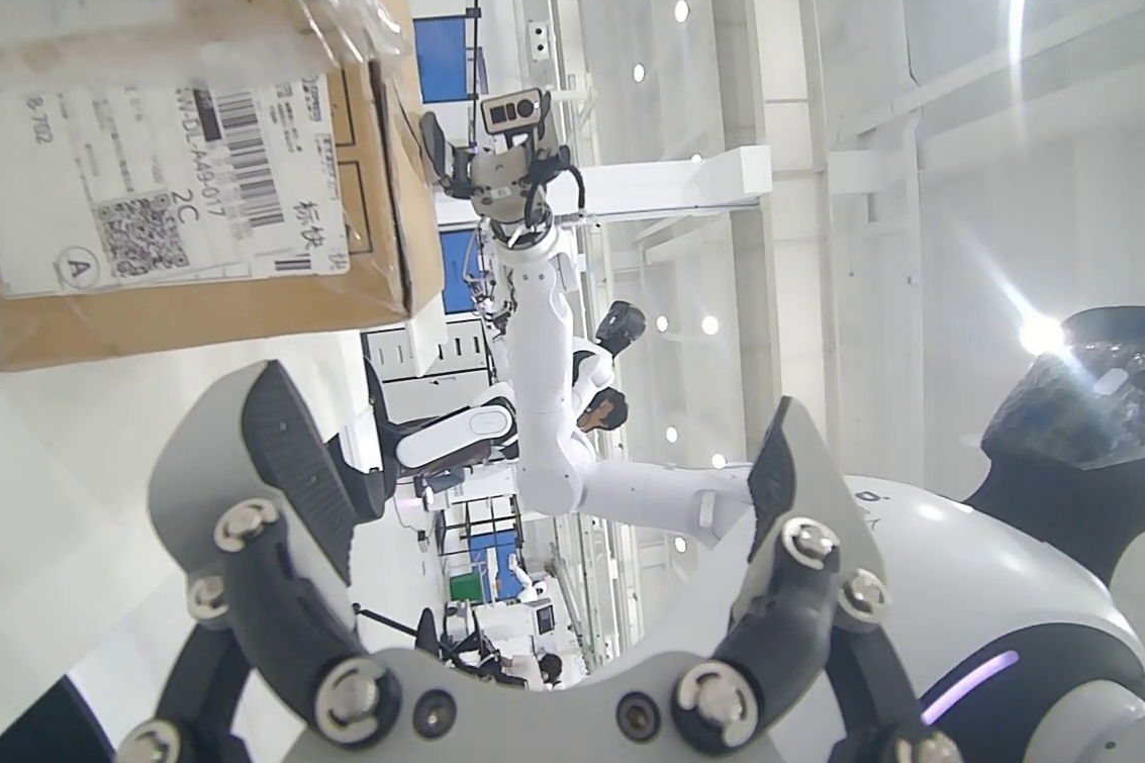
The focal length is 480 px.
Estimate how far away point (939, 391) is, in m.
4.601
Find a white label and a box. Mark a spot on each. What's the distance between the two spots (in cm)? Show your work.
White label: at (120, 187), depth ~ 16.2 cm
Box: at (39, 309), depth ~ 16.8 cm
Offset across the image ~ 5.6 cm
Depth offset = 16.8 - 16.2 = 0.6 cm
Total distance = sqrt(offset across the image**2 + depth offset**2) = sqrt(5.6**2 + 0.6**2) = 5.6 cm
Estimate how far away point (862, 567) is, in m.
0.084
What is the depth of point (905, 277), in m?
4.777
